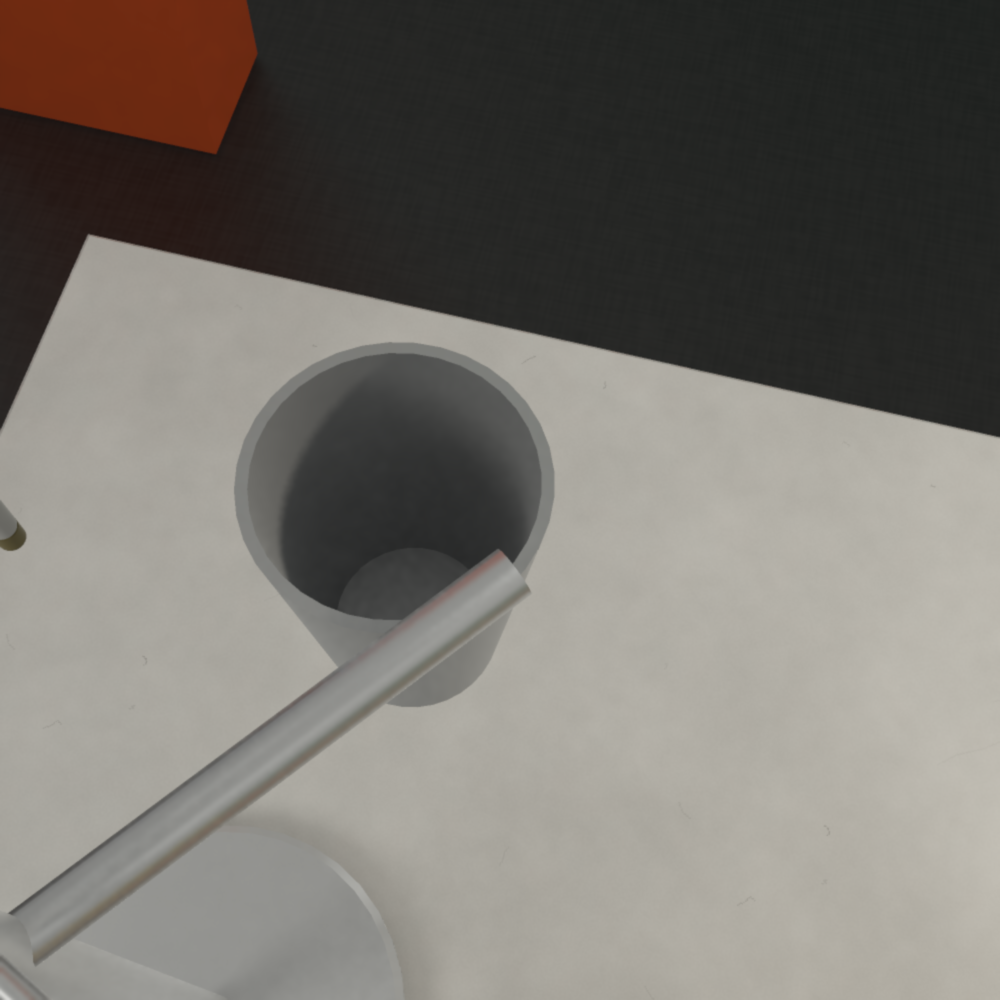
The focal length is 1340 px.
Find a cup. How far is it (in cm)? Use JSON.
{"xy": [392, 495], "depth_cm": 37.6}
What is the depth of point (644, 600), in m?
0.57
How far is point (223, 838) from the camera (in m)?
0.52
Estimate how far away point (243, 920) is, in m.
0.51
